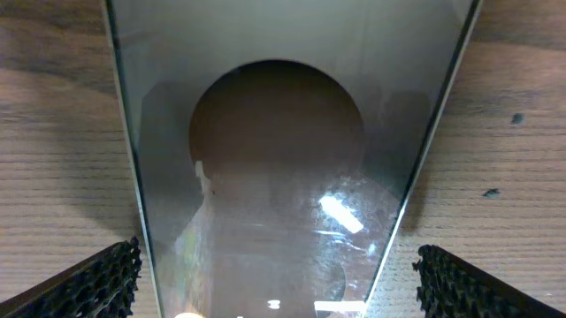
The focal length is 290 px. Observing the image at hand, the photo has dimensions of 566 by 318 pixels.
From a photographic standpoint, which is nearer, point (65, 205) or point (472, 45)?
point (472, 45)

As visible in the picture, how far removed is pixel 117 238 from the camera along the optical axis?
0.100 metres

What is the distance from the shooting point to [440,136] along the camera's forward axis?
85mm

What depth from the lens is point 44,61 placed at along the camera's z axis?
2.82 inches

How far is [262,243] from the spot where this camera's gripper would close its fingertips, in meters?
0.010

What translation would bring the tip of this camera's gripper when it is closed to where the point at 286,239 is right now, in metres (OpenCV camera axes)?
(0.001, -0.006, 0.005)

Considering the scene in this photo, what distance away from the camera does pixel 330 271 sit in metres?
0.108

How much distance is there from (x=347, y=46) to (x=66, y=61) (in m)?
0.071

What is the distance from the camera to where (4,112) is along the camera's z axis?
0.255 ft

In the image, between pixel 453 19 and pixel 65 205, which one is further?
pixel 65 205

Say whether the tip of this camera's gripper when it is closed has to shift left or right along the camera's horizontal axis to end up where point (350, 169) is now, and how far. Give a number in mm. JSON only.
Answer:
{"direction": "right", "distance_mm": 21}

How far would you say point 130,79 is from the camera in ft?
0.243

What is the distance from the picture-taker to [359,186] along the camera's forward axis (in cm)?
9.1

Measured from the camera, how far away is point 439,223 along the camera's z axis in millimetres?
101

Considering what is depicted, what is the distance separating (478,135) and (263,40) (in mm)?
68

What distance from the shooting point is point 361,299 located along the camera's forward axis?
4.60 inches

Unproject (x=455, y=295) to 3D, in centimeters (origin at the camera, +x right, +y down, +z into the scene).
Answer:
(4.7, 3.8, 7.8)

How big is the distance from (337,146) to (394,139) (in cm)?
1.7

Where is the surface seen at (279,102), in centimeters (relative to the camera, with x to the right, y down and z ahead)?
(-0.2, -1.5, 7.8)

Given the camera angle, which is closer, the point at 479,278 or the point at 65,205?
the point at 479,278

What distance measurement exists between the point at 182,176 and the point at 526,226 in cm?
12.1

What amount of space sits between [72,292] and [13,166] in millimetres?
47

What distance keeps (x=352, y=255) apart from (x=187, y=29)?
9.0cm

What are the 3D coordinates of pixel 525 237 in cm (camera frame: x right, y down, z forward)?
(8.9, 2.9, 10.5)

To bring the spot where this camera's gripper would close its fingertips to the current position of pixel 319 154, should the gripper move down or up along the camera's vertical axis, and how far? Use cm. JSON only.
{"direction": "up", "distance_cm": 3.5}
